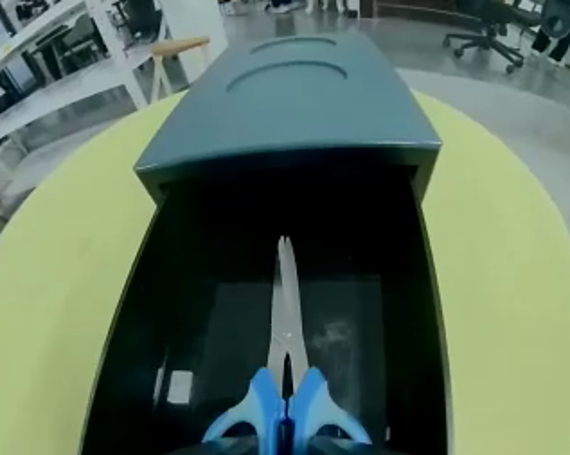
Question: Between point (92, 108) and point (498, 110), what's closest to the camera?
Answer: point (498, 110)

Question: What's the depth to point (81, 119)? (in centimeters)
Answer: approximately 206 cm

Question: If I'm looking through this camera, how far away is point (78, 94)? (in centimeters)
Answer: approximately 117 cm

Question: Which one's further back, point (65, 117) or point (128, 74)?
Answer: point (65, 117)

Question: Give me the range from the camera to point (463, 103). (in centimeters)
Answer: approximately 153 cm

